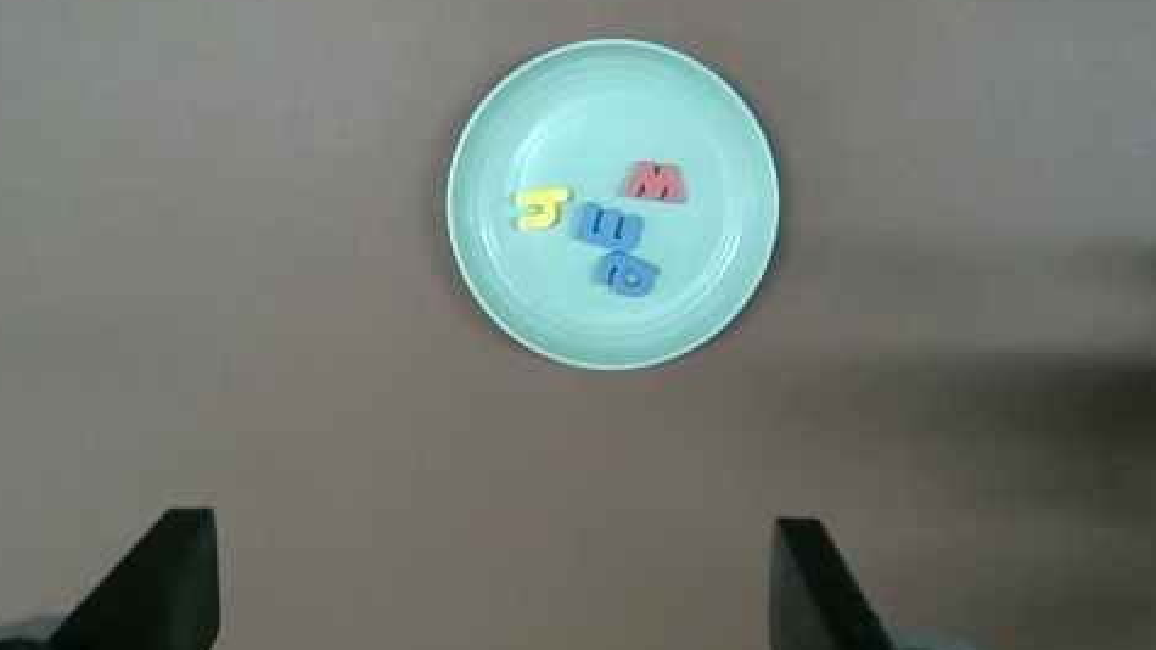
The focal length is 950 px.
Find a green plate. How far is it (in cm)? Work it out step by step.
Location: (573, 122)
Endpoints: (449, 204), (777, 204)
Size in the image = 777 - 449 = 328 px
Actual size ~ 19.8 cm
Distance = focal length * actual size / size in the image = 950 * 19.8 / 328 = 57.3 cm
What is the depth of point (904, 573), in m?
0.604
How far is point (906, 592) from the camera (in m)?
0.605
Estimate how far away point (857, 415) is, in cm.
59.8
